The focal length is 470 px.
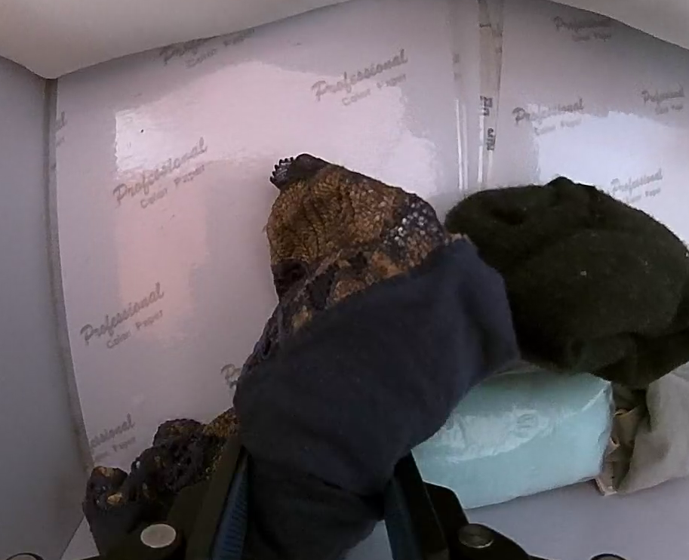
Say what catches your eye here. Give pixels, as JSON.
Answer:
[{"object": "light teal roll", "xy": [514, 432]}]

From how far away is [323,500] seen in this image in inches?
3.53

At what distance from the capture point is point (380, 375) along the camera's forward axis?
0.089 metres

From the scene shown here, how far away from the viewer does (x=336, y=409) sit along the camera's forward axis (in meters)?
0.088

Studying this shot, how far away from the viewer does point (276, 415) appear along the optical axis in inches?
3.55

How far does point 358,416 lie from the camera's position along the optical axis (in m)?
0.088

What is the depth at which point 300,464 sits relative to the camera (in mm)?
88

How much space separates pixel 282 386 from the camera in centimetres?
9.0
